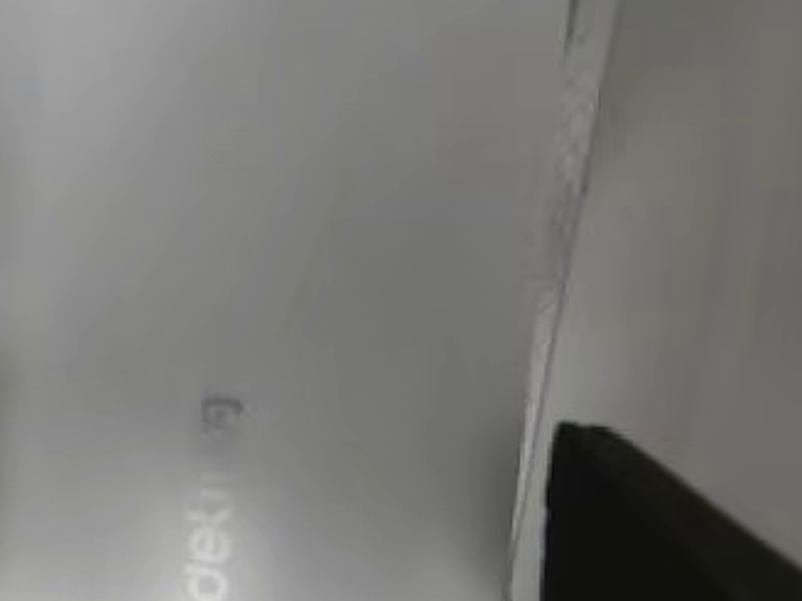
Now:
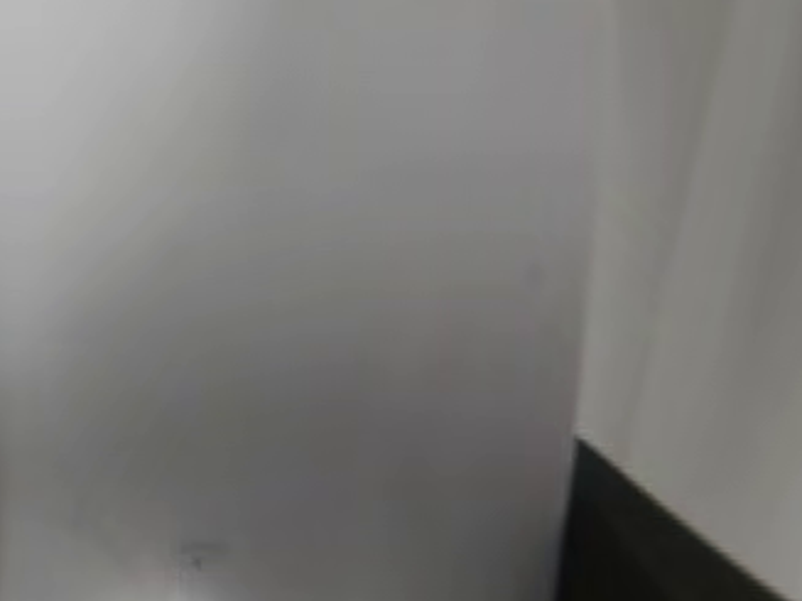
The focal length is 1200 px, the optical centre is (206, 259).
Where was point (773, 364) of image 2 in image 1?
out of view
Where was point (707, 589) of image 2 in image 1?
on the gripper
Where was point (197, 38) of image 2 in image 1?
out of view
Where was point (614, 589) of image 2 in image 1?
on the gripper
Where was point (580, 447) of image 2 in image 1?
on the gripper
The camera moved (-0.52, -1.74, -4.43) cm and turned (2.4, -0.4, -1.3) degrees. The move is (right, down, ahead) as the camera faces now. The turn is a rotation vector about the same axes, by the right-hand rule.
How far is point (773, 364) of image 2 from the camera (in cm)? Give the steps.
Match in image 1: out of view, so can't triangulate
Estimated depth ≈ 19.4 cm
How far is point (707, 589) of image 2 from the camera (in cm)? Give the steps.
Match in image 1: it moves with the camera, so can't triangulate
Estimated depth ≈ 8.7 cm
